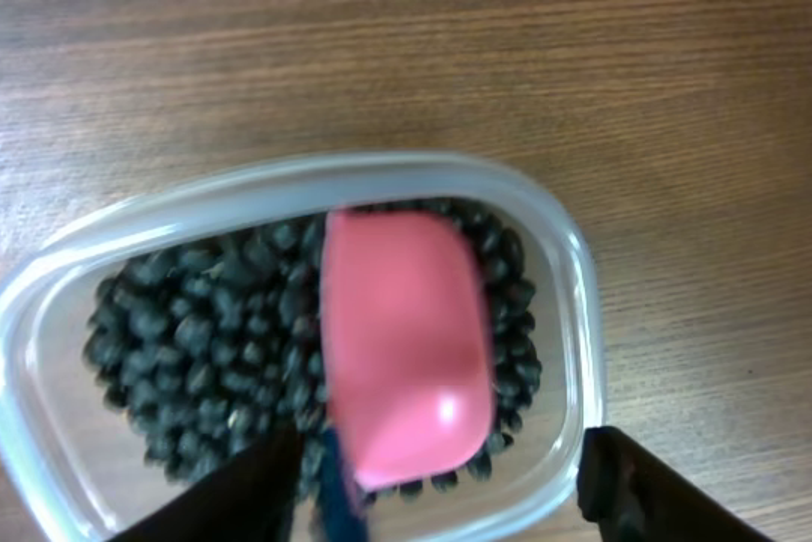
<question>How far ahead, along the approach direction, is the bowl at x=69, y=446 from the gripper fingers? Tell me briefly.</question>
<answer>Something like 3.0 cm.</answer>
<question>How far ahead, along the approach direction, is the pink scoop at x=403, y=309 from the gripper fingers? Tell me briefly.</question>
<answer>Something like 3.4 cm.</answer>
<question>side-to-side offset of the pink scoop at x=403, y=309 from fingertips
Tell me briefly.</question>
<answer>For the pink scoop at x=403, y=309: 1.1 cm left.</answer>
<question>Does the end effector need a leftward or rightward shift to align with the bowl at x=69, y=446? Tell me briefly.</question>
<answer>Going by the photo, left.</answer>
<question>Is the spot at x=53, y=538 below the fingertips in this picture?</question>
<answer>Yes.</answer>
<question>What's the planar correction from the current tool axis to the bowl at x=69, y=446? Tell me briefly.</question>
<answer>Shift 10.6 cm left and 3.0 cm down.</answer>
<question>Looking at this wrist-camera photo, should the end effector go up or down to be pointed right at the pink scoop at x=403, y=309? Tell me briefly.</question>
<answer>Needs to go up.</answer>
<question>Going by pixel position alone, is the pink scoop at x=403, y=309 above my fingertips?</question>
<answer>Yes.</answer>
